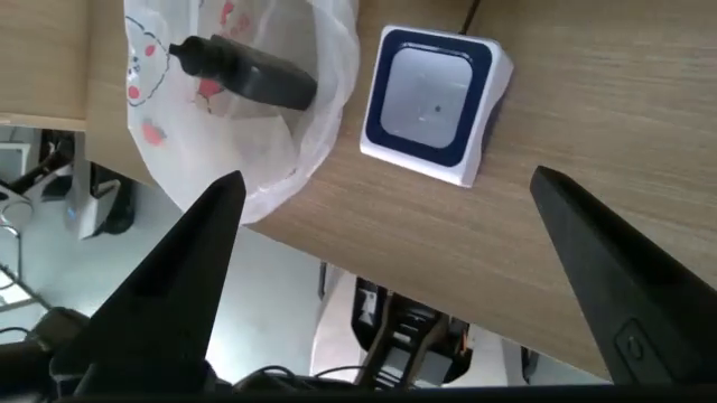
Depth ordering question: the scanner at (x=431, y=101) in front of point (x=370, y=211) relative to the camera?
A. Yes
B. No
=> A
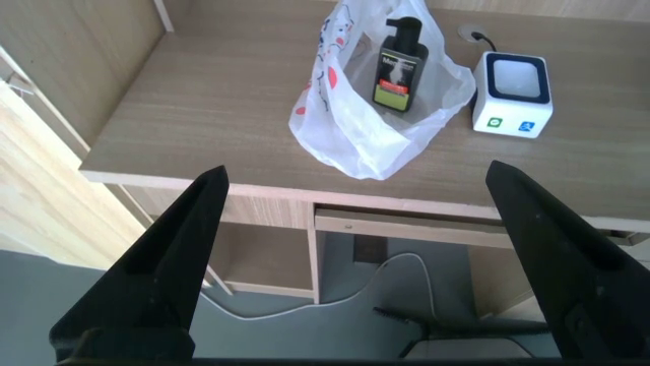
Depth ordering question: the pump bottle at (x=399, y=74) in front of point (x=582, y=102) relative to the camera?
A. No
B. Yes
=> B
